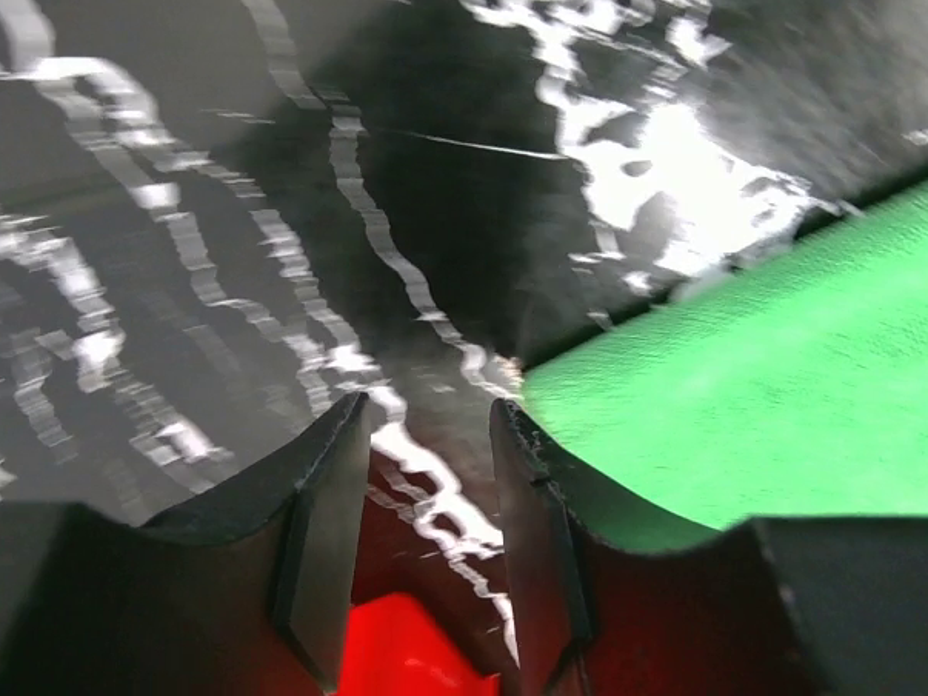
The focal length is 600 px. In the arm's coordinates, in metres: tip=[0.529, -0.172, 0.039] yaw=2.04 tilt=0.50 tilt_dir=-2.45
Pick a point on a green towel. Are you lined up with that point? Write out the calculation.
Green towel: at (768, 394)
Spot straight below the gripper: (441, 368)
Gap right in the image ≈ 0.088 m
Gap up in the image ≈ 0.001 m
Image right, in the arm's axes = (cos(yaw), sin(yaw)) = (cos(2.04), sin(2.04)) = (-0.452, 0.892)
Image up, in the arm's axes = (-sin(yaw), cos(yaw)) = (-0.892, -0.452)
Move = gap right × image right + gap up × image up = 0.088 × (-0.452, 0.892) + 0.001 × (-0.892, -0.452) = (-0.041, 0.078) m
Target = tip + move = (0.529, -0.172) + (-0.041, 0.078) = (0.488, -0.094) m
Length of the move = √((-0.041)² + 0.078²) = 0.088 m
Lined up (within 0.02 m)? 0.088 ≥ 0.02, so no
